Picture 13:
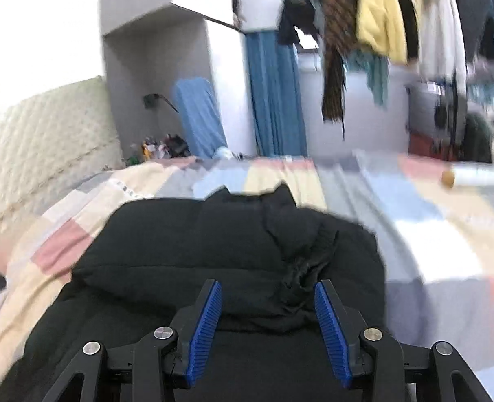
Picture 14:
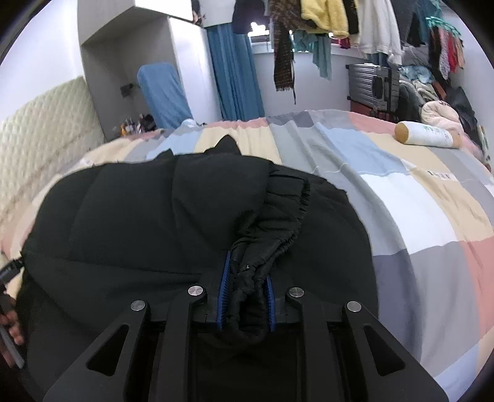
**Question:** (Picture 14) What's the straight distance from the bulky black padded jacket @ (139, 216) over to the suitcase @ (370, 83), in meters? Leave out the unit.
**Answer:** 1.757

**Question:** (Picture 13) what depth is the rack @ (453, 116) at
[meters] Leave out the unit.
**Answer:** 1.178

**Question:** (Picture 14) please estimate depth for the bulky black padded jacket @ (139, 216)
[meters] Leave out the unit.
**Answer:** 0.130

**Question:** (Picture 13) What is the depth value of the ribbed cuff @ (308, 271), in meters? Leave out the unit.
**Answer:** 0.274

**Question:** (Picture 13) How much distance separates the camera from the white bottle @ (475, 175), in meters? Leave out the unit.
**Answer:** 0.516

